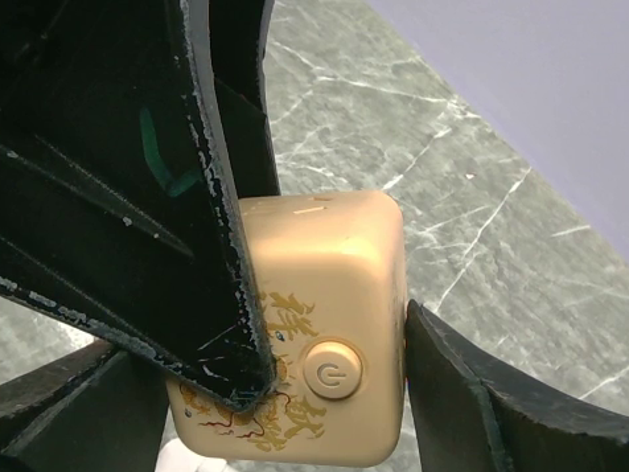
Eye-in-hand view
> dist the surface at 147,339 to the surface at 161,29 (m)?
Best guess: 0.059 meters.
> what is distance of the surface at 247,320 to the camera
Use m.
About 0.105 meters.
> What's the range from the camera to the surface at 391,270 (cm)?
It's roughly 11.2 centimeters from the lens.
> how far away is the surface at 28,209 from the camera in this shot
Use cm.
The surface at 28,209 sits about 9.8 centimeters away.
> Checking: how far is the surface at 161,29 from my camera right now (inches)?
3.5 inches from the camera.
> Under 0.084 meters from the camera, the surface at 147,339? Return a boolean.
False
